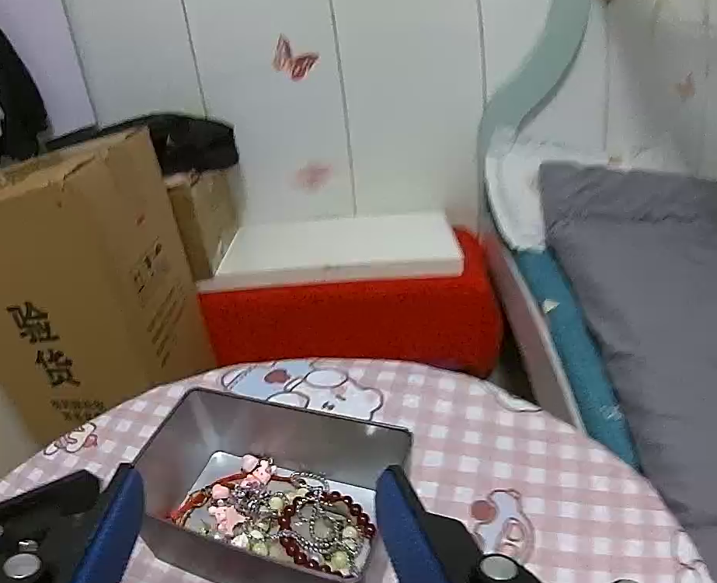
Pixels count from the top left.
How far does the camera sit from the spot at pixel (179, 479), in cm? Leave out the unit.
27.5
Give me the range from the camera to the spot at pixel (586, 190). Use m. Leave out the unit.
1.065
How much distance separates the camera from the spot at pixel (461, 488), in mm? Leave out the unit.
286
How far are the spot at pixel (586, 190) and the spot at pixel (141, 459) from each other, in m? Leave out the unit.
1.128
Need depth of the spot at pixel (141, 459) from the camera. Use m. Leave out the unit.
0.237
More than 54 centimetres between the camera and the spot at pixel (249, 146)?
Yes
